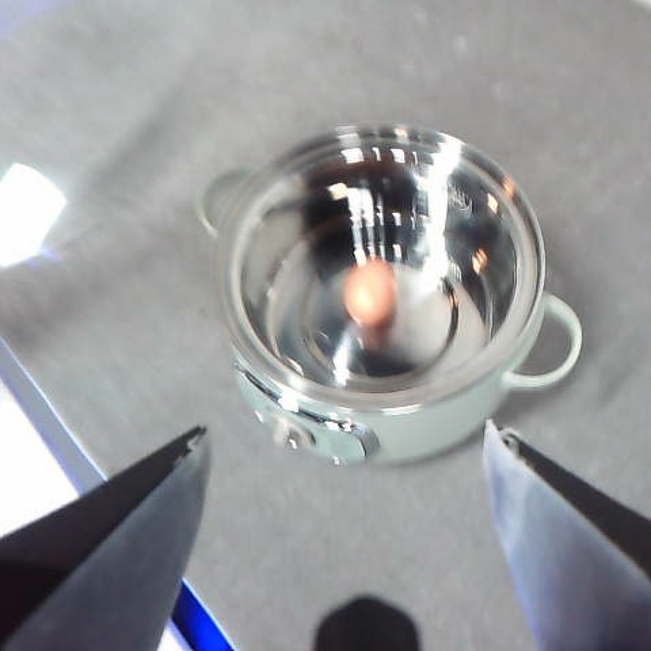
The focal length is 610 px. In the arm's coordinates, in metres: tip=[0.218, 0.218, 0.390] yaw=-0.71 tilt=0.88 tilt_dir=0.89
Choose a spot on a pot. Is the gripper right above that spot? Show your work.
Pot: pixel (391, 395)
Where the gripper would land: (370, 598)
Offset right in the picture ≈ 0.014 m
Offset up in the picture ≈ 0.107 m
Picture right, in the arm's axes = (cos(yaw), sin(yaw)) = (cos(-0.71), sin(-0.71)) = (0.758, -0.652)
Picture up, in the arm's axes = (-sin(yaw), cos(yaw)) = (0.652, 0.758)
Move = offset right × picture right + offset up × picture up = 0.014 × (0.758, -0.652) + 0.107 × (0.652, 0.758) = (0.080, 0.072) m
New position = tip + move = (0.218, 0.218) + (0.080, 0.072) = (0.298, 0.290) m
Distance to move = √(0.080² + 0.072²) = 0.108 m
Lined up (within 0.02 m)? 0.108 ≥ 0.02, so no
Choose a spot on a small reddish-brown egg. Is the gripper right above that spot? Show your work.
Small reddish-brown egg: pixel (370, 296)
Where the gripper would land: (370, 598)
Offset right in the picture ≈ 0.001 m
Offset up in the picture ≈ 0.206 m
Picture right, in the arm's axes = (cos(yaw), sin(yaw)) = (cos(-0.71), sin(-0.71)) = (0.758, -0.652)
Picture up, in the arm's axes = (-sin(yaw), cos(yaw)) = (0.652, 0.758)
Move = offset right × picture right + offset up × picture up = 0.001 × (0.758, -0.652) + 0.206 × (0.652, 0.758) = (0.135, 0.155) m
New position = tip + move = (0.218, 0.218) + (0.135, 0.155) = (0.353, 0.373) m
Distance to move = √(0.135² + 0.155²) = 0.206 m
Lined up (within 0.02 m)? 0.206 ≥ 0.02, so no
